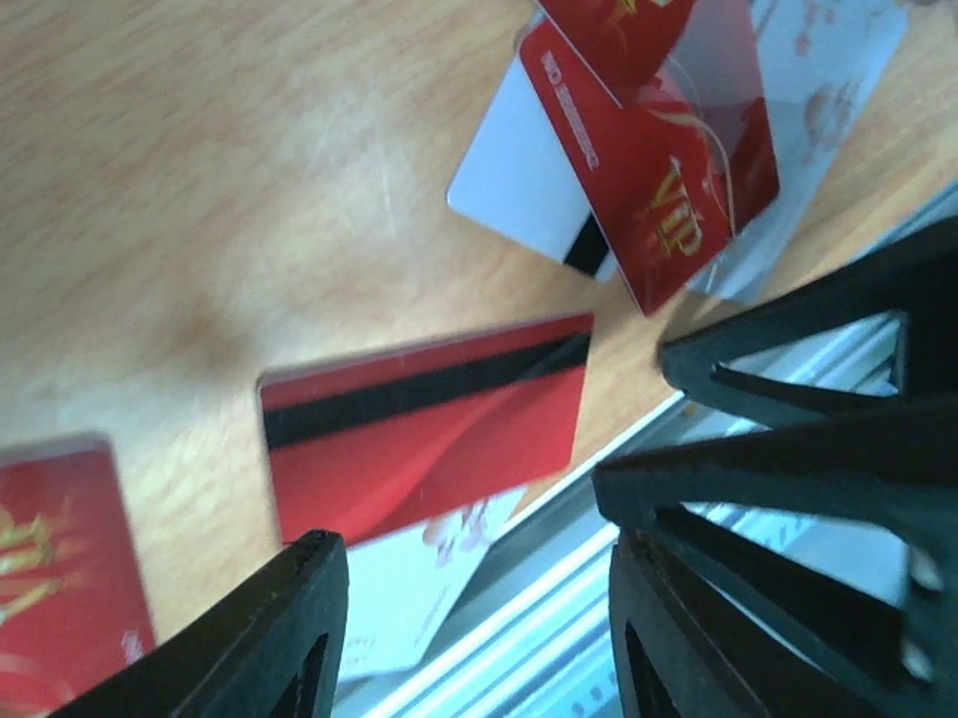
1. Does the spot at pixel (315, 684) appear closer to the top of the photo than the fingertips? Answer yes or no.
no
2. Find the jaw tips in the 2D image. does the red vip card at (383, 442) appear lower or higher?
higher
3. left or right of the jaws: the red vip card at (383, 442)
left
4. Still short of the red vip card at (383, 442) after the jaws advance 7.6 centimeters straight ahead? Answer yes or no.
no
